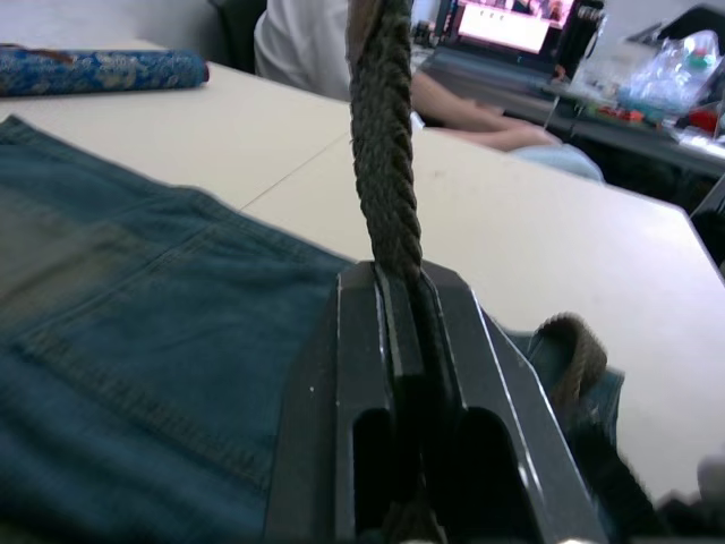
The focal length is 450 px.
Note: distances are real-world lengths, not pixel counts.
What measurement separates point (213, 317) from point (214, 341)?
19 millimetres

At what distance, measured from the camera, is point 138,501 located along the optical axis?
151 mm

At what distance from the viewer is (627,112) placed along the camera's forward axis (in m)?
1.274

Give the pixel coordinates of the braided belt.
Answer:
[383, 136]

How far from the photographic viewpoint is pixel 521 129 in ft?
3.338

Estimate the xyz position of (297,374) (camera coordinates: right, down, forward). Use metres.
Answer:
(-0.009, 0.015, 0.064)

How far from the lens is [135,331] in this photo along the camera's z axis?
225mm

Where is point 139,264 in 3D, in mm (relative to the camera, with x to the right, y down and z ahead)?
(-135, -4, 268)

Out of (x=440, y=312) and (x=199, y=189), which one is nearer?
(x=440, y=312)

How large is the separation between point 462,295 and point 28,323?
0.754 ft

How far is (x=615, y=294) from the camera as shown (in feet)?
1.204

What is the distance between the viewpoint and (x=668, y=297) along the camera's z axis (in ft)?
1.244

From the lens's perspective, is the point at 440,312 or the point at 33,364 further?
the point at 33,364

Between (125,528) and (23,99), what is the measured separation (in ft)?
1.576

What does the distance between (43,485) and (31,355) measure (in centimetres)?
7.7

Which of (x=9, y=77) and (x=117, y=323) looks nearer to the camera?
(x=117, y=323)

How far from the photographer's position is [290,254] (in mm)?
310

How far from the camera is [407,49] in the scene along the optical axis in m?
0.081
